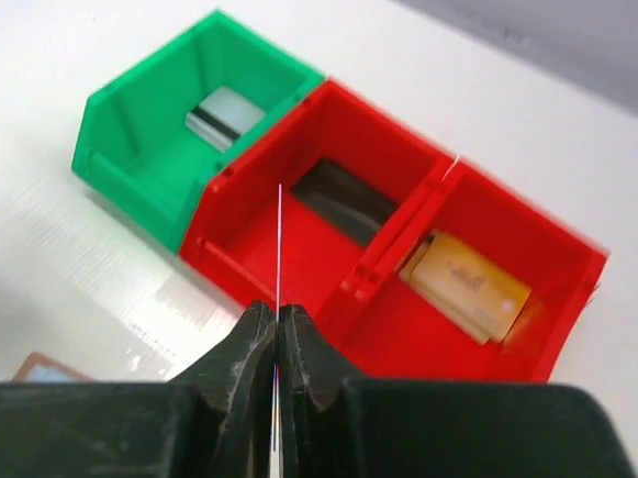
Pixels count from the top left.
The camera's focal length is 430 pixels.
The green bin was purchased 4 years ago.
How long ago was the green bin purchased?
4 years ago

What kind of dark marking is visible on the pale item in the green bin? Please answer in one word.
Stripe

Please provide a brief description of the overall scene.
Three open bins, one green and two red, stand in a row on a pale surface, each holding flat, card-like items. Black gripper fingers extend into view from the bottom edge, with a very thin, pale object upright between them. Part of a brown-edged item is visible at the lower left.

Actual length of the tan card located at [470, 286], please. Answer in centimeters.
8

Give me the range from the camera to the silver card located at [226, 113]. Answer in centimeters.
40

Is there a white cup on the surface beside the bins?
No, there is no white cup on the surface.

